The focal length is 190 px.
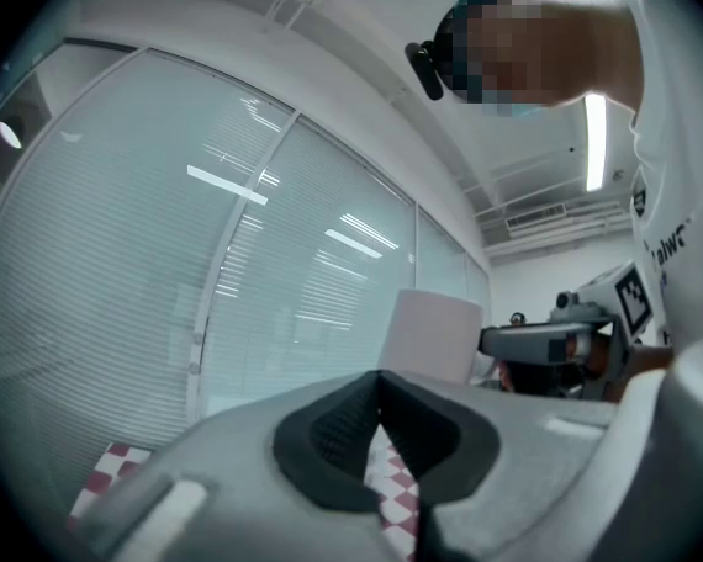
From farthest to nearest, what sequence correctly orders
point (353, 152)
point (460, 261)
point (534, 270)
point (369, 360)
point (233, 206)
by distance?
point (534, 270)
point (460, 261)
point (353, 152)
point (369, 360)
point (233, 206)

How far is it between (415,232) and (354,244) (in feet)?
2.334

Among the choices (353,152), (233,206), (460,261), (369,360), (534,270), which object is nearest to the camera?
(233,206)

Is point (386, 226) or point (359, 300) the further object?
point (386, 226)

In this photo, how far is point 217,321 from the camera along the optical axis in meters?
0.607

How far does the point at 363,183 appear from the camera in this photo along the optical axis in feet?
3.960

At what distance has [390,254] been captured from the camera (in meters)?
1.258

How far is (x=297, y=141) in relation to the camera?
925mm

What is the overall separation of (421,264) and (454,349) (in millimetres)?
1469

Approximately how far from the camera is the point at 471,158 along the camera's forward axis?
1945mm

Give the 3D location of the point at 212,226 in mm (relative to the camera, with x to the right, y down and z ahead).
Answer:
(-545, -213, 631)

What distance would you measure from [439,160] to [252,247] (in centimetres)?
280.6

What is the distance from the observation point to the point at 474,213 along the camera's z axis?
2.863 meters

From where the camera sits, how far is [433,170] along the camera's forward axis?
2.035m

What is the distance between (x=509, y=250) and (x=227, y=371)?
3.974 m

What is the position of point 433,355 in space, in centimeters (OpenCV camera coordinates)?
(5.7, 5.3, 11.8)

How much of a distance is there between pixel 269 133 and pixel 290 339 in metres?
1.060

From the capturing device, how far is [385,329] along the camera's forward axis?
1.120 meters

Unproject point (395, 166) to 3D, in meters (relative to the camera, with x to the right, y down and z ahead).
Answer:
(0.381, -1.033, 1.495)

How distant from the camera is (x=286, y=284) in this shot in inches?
31.46

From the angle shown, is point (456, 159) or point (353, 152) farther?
point (456, 159)

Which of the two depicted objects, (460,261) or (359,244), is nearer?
(359,244)

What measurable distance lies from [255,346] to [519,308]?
3683 millimetres
